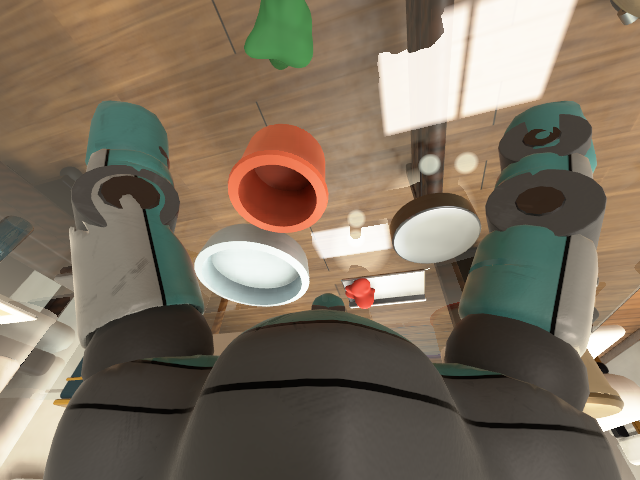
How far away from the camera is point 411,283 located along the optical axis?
0.298 meters

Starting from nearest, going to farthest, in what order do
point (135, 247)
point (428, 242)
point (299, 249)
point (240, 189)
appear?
point (135, 247), point (240, 189), point (428, 242), point (299, 249)

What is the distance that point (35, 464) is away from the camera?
4.266 ft

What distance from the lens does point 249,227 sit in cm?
23.8

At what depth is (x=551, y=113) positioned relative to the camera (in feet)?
0.264

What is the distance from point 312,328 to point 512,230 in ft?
0.190

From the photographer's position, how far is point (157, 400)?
4.4cm

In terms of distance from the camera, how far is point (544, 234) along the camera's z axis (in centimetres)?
6.0

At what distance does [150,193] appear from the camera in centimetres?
7.1

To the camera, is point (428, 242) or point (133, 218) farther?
point (428, 242)

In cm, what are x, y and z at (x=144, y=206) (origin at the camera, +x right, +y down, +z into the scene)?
(-4.4, -0.8, 6.8)

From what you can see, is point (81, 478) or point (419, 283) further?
point (419, 283)

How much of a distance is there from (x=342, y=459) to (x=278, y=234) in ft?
0.732

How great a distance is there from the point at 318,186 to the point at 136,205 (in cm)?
10.4

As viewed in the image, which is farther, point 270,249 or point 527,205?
point 270,249

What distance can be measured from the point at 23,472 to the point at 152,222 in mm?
2094

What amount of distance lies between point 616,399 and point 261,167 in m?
0.358

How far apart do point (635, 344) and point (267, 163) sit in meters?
3.011

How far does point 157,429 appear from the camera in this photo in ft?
0.136

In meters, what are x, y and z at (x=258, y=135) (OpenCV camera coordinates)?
(-0.039, -0.065, 0.169)

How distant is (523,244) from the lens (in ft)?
0.199

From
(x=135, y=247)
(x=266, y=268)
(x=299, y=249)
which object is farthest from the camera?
(x=266, y=268)

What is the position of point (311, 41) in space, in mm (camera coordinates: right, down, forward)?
(-4, -97, 133)
